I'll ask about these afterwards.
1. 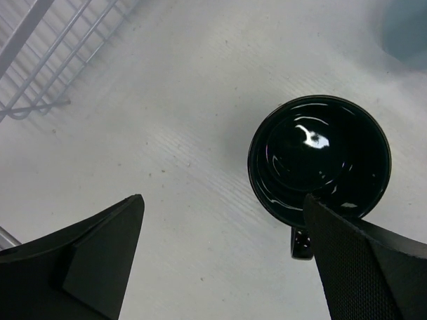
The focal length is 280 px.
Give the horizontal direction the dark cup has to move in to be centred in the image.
left
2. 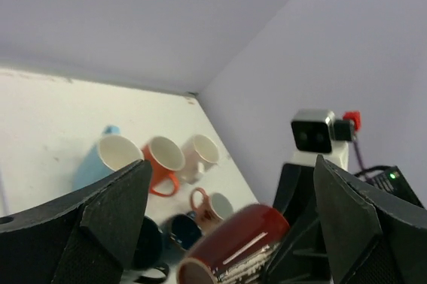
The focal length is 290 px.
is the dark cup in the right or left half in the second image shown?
left
